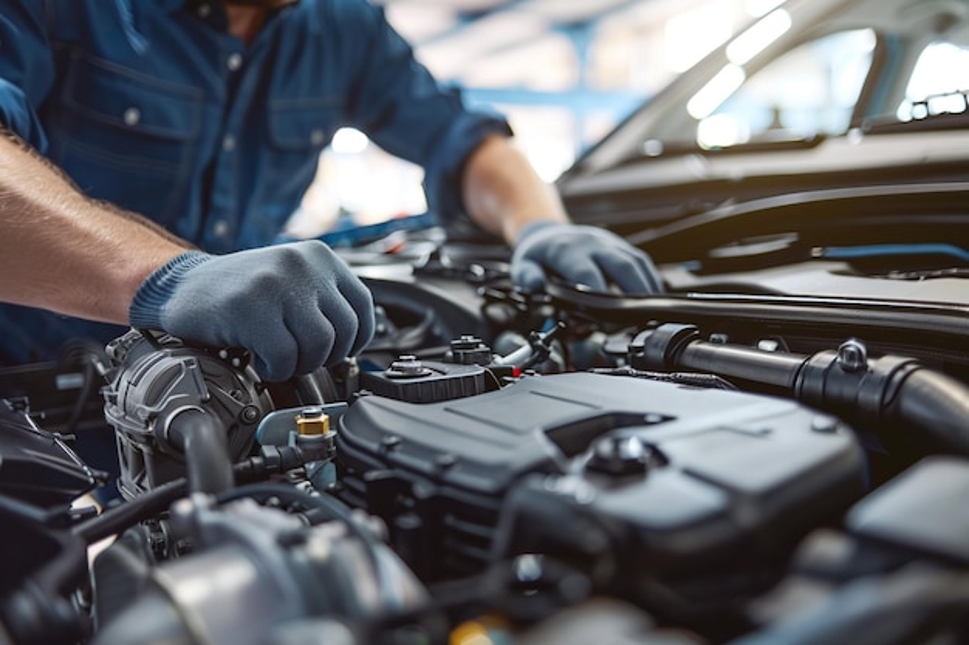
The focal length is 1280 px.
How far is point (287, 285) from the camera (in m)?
0.852
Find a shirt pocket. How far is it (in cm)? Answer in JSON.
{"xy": [127, 135], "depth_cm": 129.9}
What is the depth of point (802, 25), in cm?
127.6
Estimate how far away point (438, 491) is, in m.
0.667
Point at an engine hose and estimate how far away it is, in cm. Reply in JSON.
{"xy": [202, 452], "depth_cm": 74.0}
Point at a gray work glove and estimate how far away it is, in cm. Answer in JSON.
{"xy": [262, 307], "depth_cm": 83.8}
